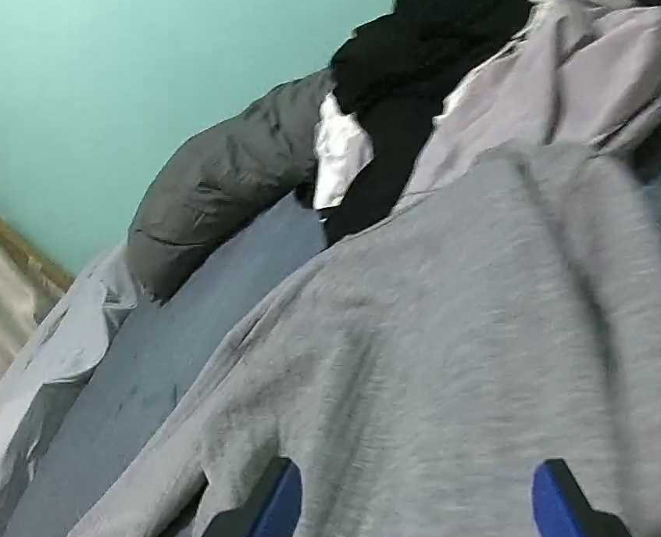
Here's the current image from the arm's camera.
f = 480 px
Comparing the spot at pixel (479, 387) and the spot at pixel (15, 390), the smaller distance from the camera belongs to the spot at pixel (479, 387).
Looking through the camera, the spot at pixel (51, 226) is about 69.9 in away.
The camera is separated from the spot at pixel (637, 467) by 5.4 in.
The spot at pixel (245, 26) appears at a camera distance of 44.6 in.
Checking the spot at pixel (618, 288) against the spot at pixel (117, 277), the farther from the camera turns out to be the spot at pixel (117, 277).
